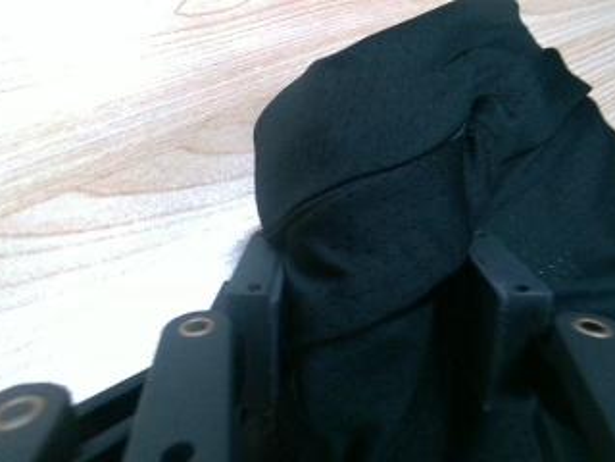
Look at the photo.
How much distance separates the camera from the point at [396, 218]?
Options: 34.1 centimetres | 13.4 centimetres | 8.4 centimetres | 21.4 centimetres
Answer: 8.4 centimetres
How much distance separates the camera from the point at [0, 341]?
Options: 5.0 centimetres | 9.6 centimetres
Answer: 9.6 centimetres
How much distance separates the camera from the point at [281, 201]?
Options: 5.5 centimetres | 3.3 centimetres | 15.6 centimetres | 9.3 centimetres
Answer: 9.3 centimetres
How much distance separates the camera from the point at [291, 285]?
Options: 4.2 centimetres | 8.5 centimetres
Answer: 8.5 centimetres
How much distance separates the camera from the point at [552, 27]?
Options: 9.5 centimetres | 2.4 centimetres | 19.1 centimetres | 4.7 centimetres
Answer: 19.1 centimetres
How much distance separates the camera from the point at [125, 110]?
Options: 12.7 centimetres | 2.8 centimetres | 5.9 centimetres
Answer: 12.7 centimetres
